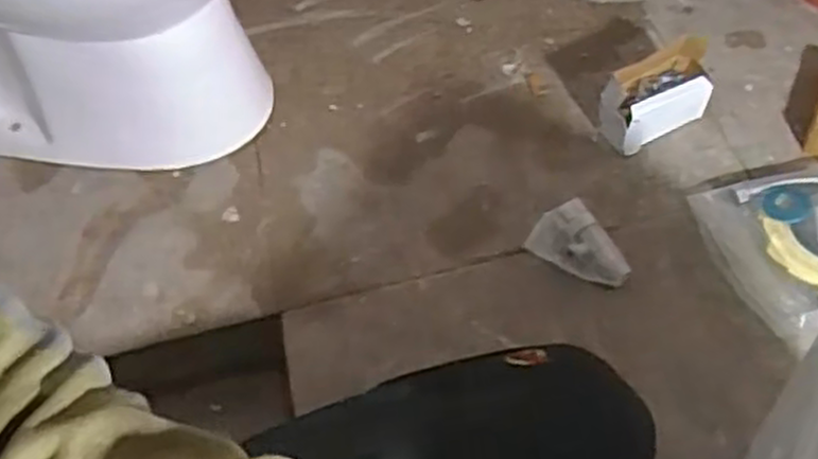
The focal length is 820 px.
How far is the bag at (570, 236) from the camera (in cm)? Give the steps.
Edges: (539, 219), (630, 272)
Physical size ≈ 10.2 cm
Size in the image = √((630 − 539)² + (272 − 219)²) = 105 px
Distance = focal length × physical size / size in the image = 820 × 10.2 / 105 = 79.7 cm
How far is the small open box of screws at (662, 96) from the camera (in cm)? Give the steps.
Edges: (600, 130), (709, 76)
Physical size ≈ 13.1 cm
Size in the image = √((709 − 600)² + (130 − 76)²) = 122 px
Distance = focal length × physical size / size in the image = 820 × 13.1 / 122 = 88.0 cm
